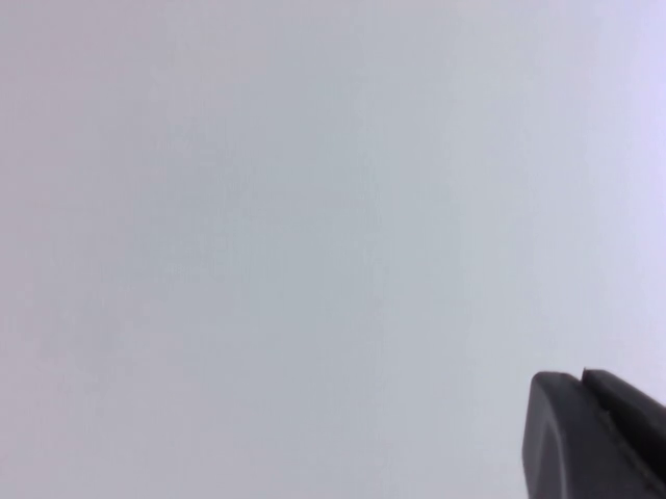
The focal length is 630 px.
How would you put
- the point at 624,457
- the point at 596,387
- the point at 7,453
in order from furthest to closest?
the point at 7,453 → the point at 596,387 → the point at 624,457

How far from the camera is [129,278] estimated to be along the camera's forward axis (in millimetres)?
418

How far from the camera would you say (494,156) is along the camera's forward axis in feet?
1.44

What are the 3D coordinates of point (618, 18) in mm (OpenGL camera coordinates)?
(197, 166, -444)

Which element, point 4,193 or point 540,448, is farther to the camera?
point 4,193

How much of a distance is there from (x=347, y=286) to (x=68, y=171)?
0.20 metres

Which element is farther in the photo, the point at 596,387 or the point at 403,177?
the point at 403,177

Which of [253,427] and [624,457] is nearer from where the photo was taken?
[624,457]

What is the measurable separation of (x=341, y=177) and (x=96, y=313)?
0.18 m

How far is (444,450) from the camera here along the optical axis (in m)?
0.43

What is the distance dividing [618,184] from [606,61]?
86 mm

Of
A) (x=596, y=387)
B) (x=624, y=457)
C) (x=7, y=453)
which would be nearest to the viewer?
(x=624, y=457)

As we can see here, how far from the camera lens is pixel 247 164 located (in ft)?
1.39

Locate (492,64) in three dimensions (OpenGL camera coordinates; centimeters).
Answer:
(10.8, 13.1, -43.8)

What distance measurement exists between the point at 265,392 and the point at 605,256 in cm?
25.2

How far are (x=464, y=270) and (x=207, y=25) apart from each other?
0.24 metres

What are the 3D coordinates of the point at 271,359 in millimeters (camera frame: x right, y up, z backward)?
(-43, -70, -425)

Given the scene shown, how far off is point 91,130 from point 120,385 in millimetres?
168

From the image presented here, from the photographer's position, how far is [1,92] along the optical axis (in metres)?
0.41

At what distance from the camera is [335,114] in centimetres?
42.8

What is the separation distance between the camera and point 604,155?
44.5cm

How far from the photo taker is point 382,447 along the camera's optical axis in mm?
430

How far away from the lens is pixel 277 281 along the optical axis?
16.76 inches
